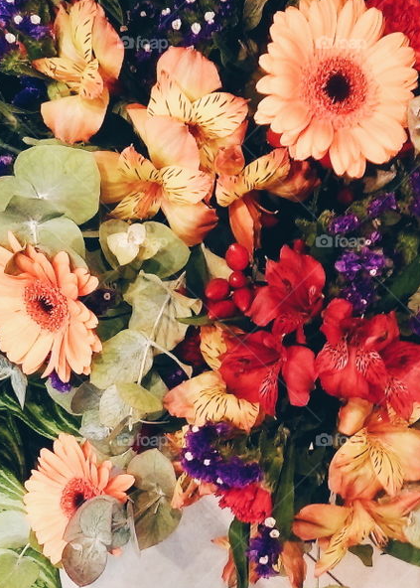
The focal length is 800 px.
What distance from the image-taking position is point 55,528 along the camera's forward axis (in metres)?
0.76

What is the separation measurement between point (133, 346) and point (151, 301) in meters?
0.04

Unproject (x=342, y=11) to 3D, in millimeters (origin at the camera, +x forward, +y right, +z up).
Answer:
(648, 105, 220)

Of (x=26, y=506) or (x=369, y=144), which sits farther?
(x=26, y=506)

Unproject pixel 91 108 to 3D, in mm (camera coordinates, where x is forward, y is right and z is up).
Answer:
(688, -94, 148)

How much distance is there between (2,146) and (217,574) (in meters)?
0.88

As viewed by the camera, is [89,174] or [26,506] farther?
[26,506]

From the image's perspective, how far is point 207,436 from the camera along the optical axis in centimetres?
67

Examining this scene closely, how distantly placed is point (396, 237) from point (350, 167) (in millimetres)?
100

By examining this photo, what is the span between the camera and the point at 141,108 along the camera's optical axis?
2.30ft

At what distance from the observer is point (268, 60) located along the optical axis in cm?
65

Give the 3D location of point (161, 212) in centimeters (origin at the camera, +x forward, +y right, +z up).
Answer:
(76, -4, 7)

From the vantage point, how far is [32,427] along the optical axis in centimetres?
95

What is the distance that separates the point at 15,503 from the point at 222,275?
1.23 feet

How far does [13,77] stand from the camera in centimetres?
90

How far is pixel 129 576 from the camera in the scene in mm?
1382

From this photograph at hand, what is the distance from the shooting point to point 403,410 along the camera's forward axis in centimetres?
62

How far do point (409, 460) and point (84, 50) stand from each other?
1.42 feet

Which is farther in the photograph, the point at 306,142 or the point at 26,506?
the point at 26,506

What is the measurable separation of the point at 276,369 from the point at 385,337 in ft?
0.30

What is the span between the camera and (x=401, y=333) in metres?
0.72
